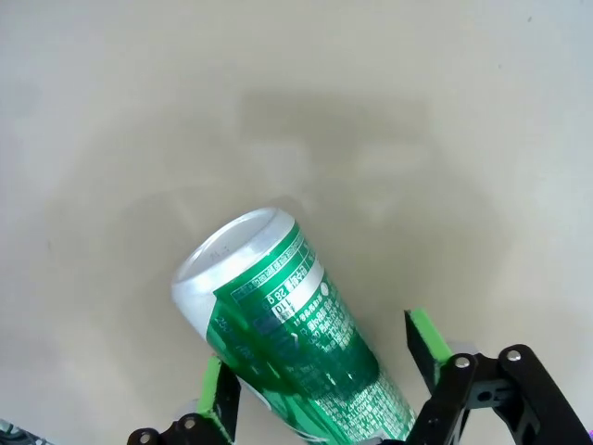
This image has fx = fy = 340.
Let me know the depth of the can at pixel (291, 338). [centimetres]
9
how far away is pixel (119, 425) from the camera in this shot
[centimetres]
15
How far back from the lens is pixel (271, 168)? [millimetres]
122
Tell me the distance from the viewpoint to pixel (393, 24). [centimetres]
11
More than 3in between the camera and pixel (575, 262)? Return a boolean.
True
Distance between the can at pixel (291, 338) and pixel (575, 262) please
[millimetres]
194
